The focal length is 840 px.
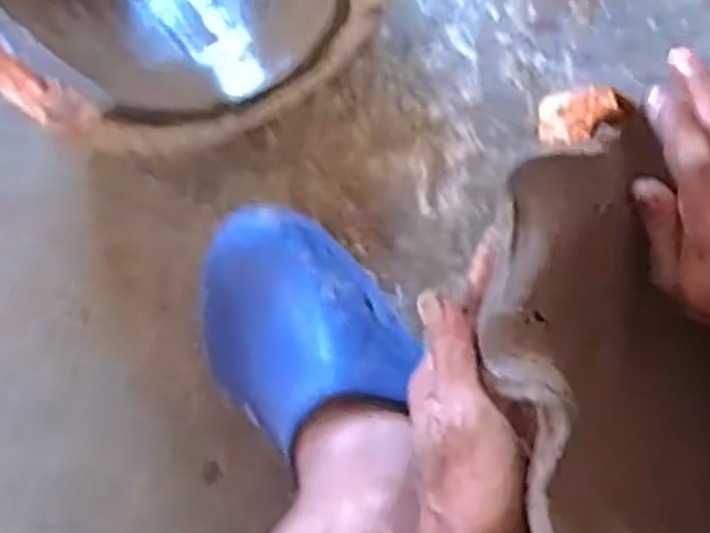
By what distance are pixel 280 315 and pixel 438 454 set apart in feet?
0.485

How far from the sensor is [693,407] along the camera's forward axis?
0.473m

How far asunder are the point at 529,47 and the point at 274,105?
0.189 meters

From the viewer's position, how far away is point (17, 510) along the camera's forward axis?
599 millimetres

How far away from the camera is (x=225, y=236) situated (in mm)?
531

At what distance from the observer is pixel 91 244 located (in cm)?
62.1

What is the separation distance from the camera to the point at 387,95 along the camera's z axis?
0.608 m

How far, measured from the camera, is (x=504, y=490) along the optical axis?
38.7cm

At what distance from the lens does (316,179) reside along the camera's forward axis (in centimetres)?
60.6

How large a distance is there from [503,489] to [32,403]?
1.142 ft

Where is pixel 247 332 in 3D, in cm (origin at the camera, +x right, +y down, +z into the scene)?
(-5.8, 3.4, 51.9)

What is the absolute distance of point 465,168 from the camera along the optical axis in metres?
0.587

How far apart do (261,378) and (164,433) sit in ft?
0.372

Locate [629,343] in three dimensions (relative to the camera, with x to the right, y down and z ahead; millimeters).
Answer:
(155, 43, 468)

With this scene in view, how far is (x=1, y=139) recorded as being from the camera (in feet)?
2.139

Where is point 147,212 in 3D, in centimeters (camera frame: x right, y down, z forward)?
(-13.8, -4.2, 61.5)
